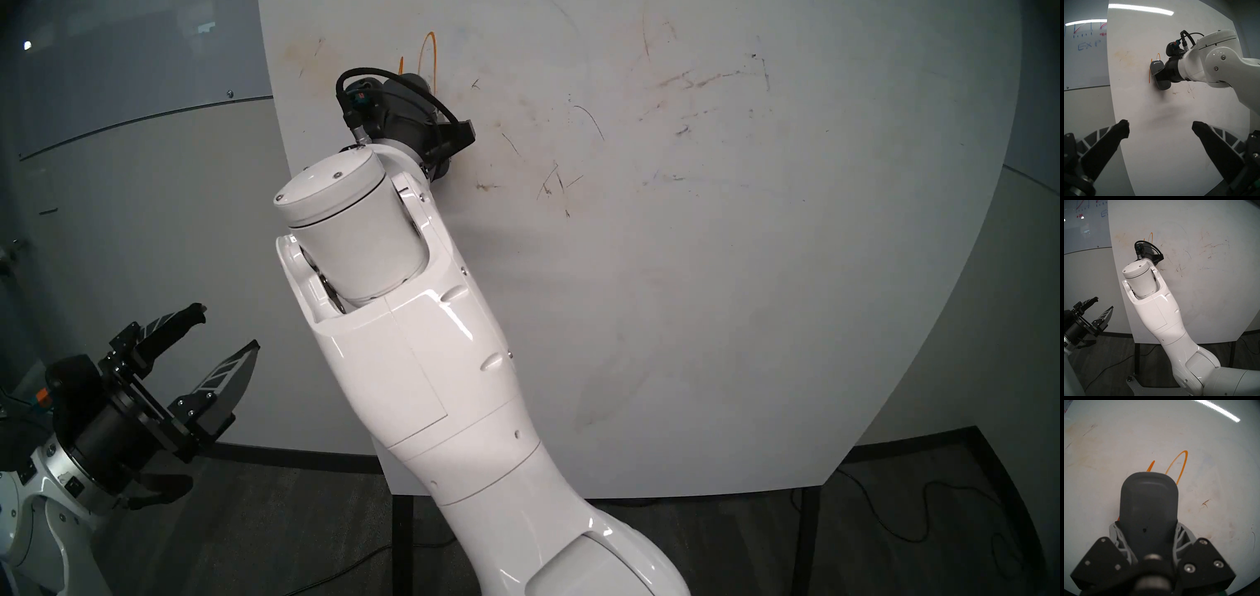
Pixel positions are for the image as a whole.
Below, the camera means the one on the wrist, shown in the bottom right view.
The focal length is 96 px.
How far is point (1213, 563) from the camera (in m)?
0.051
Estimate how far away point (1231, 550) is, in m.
0.142
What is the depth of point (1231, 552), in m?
0.143
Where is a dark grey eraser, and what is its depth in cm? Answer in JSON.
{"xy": [1148, 502], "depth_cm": 8.9}
